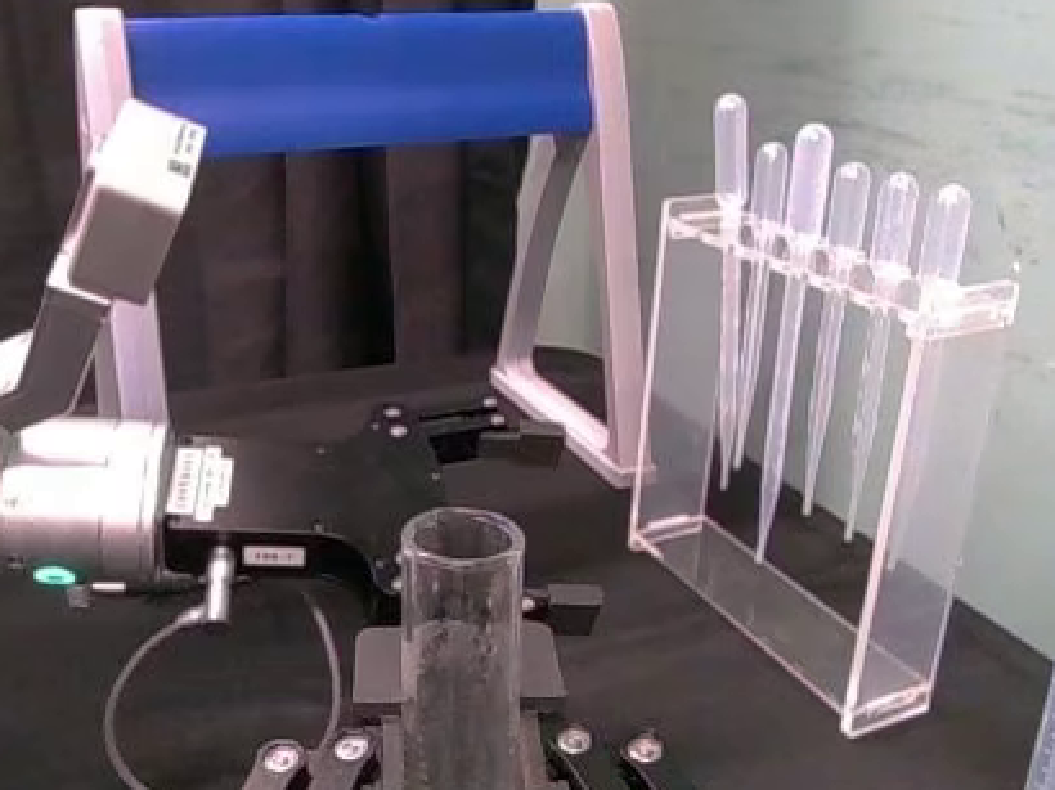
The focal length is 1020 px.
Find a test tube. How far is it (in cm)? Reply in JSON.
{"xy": [443, 575], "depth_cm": 14.0}
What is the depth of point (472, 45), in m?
0.549
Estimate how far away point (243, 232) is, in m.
1.088
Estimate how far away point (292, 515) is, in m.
0.344
